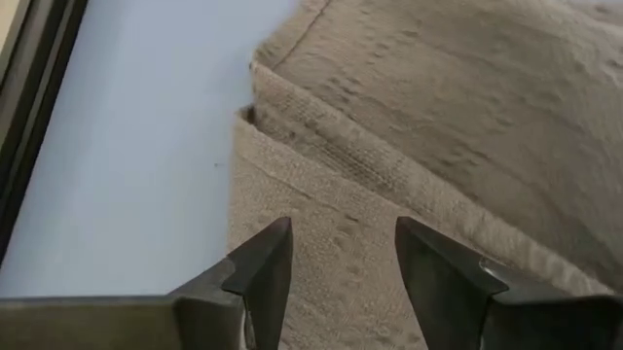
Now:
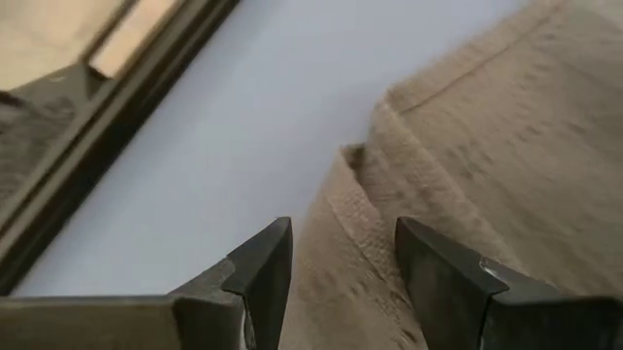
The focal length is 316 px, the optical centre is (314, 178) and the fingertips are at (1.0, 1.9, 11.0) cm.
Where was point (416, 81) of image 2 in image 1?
[278, 35]
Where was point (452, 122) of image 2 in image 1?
[318, 60]
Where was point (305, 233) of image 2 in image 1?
[234, 194]
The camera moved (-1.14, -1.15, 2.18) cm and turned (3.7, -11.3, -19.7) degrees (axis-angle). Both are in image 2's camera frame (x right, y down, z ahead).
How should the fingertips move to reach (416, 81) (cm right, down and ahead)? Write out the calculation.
In image 1: (278, 35)
Lens distortion: small
Corrected for the turn = (278, 35) rotated by (-3.7, 11.3, 19.7) degrees = (386, 64)
Parallax in x = 386 - 416 = -30 px
Pixels from centre = 386 - 314 = 72 px
Depth = (focal length · move right - pixels from centre · move ahead) / parallax = (316 · (-1.14) - 72 · 2.18) / (-30) = (-360.24 - 156.96) / (-30) = -517.2 / (-30) = 17.2 cm
Right of the camera = (x - centre x) · depth / focal length = (416 - 314) · 17.2 / 316 = 5.6 cm
Down from the camera = (y - centre y) · depth / focal length = (81 - 178) · 17.2 / 316 = -5.3 cm
From the fingertips = (right, down, depth) - fingertips = (5.6, -5.3, 17.2) - (1.0, 1.9, 11.0) = (4.6, -7.2, 6.2) cm
Between the fingers? no
